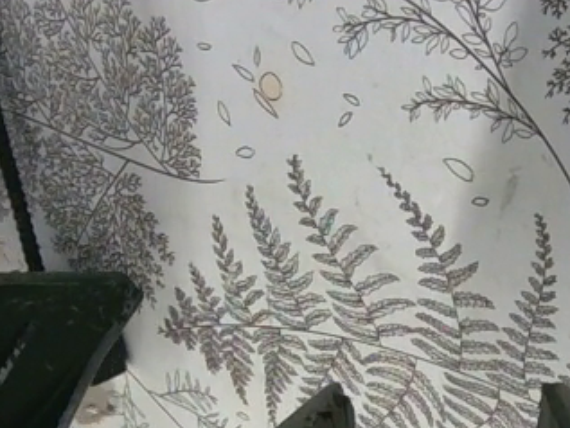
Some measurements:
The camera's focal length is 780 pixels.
Of pixel (338,315) and pixel (97,153), which is a longer way from the camera?
Answer: Pixel (97,153).
Of pixel (387,369) and pixel (220,328), which is a longer way from the camera?
Answer: Pixel (220,328).
Of pixel (159,416) and pixel (304,35), which is a longer way from the camera?
Answer: Pixel (159,416).
Quick one: depth of pixel (238,112)?
Answer: Approx. 8.9 inches.
In the actual world, pixel (304,35) is how far from pixel (159,416)?
Answer: Approx. 5.9 inches.
